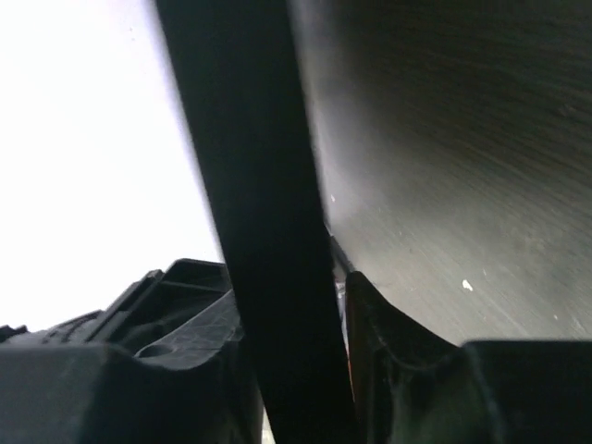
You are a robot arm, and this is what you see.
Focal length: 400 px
Distance of the spot at (407, 33) from the lens? Round it.
I'd say 18 centimeters.
So which is further, the spot at (289, 268) or the spot at (103, 286)?
The spot at (103, 286).
Let me know the depth of the spot at (185, 297). Round it.
The camera is 25 centimeters from the spot at (185, 297).
Range to the spot at (219, 124)? Round it.
Estimated at 7 centimeters.
What distance is the spot at (288, 156) from the camera at? Round it.
About 7 centimeters.
How far into the scene is the spot at (296, 391), counting from the camera? Round it.
Depth: 9 centimeters.
